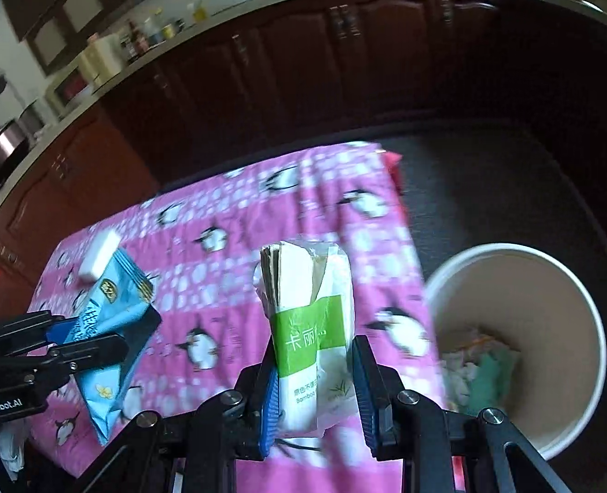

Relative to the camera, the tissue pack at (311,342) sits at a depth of 0.105 metres.
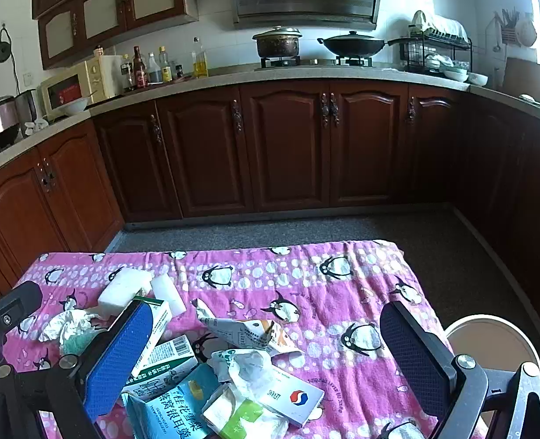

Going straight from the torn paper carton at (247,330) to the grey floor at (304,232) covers 1.159 metres.
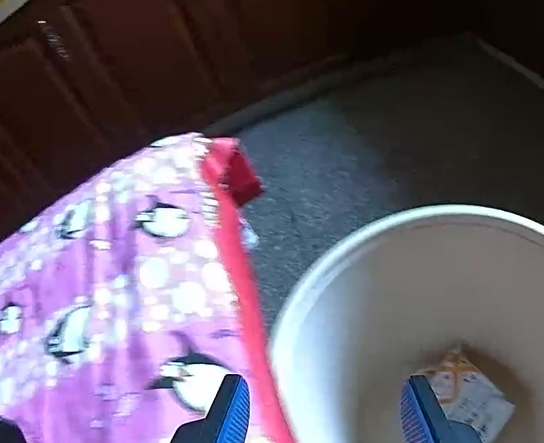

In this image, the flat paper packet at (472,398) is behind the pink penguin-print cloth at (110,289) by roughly 0.123 metres.
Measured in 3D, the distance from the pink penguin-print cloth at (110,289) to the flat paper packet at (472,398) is 0.399 metres.
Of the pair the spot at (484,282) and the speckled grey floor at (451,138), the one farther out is the speckled grey floor at (451,138).
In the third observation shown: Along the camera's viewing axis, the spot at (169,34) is 1.134 metres out.
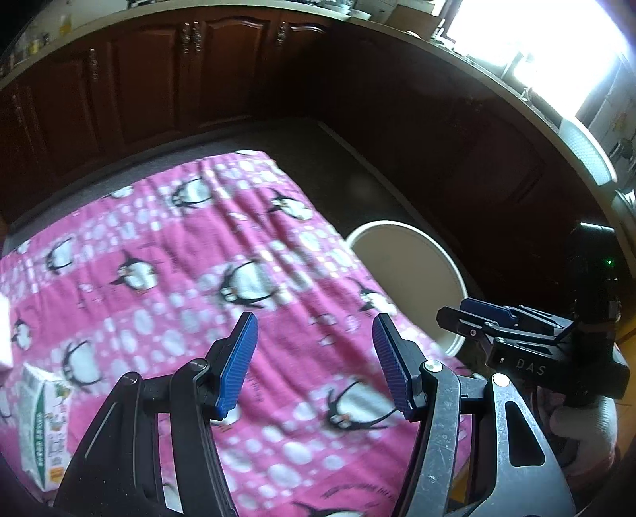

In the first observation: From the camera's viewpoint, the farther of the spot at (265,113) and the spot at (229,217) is the spot at (265,113).
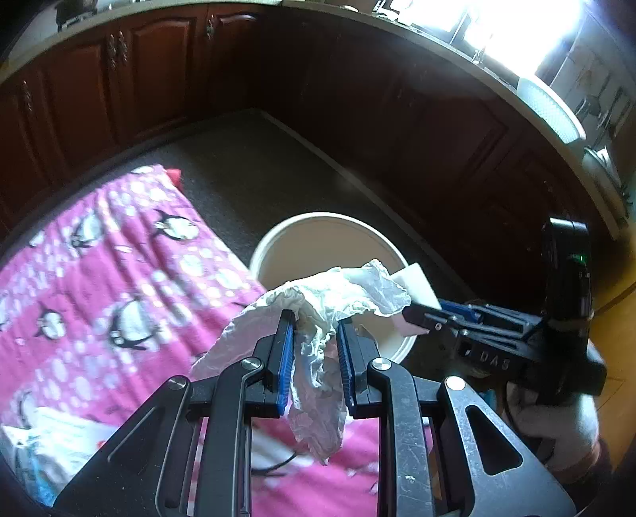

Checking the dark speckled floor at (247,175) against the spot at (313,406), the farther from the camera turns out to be the dark speckled floor at (247,175).
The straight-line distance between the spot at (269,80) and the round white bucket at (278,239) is 1.224 metres.
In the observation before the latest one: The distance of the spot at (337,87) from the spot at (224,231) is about 1.326 metres.
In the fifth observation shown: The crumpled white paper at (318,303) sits 0.109 metres from the camera.
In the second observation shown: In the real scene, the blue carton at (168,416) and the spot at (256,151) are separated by 1.193 metres, point to point.
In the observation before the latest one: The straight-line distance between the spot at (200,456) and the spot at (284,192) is 0.280 metres.
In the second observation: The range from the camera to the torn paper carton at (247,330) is 0.262 metres.
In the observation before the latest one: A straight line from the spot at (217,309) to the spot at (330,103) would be 1.437 metres long.
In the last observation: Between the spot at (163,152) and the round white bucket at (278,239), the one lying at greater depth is the spot at (163,152).
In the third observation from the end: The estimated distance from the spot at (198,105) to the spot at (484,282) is 1.135 metres.
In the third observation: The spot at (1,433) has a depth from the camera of 0.105 metres.
